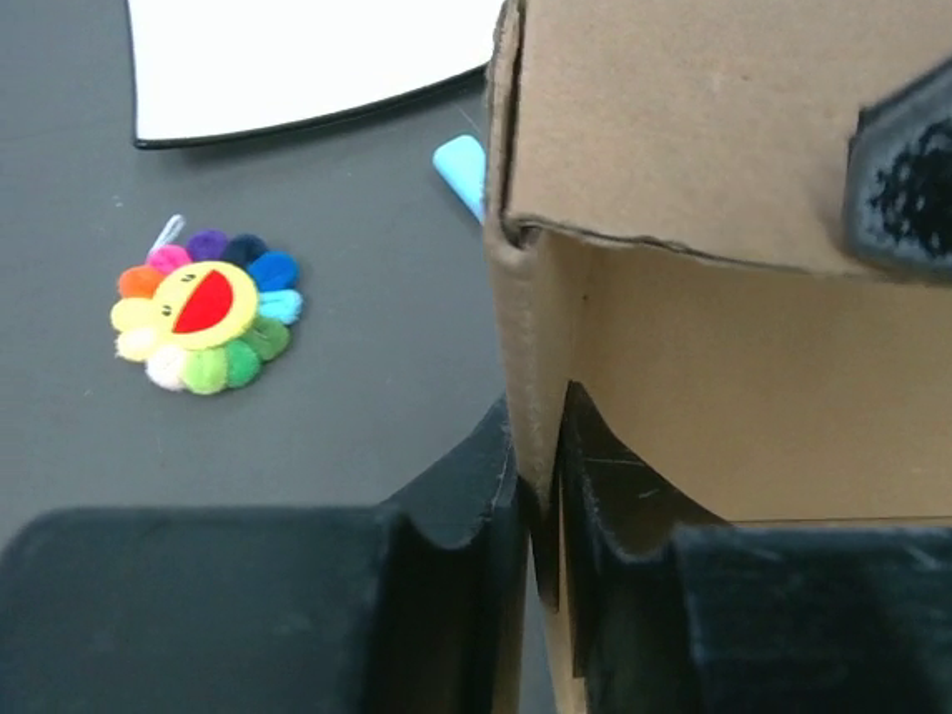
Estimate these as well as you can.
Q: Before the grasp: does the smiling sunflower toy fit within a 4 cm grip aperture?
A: no
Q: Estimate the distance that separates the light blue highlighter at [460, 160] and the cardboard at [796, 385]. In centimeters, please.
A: approx 18.3 cm
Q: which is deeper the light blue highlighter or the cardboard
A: The light blue highlighter is the more distant one.
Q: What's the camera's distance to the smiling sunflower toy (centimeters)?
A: The depth is 25.3 cm.
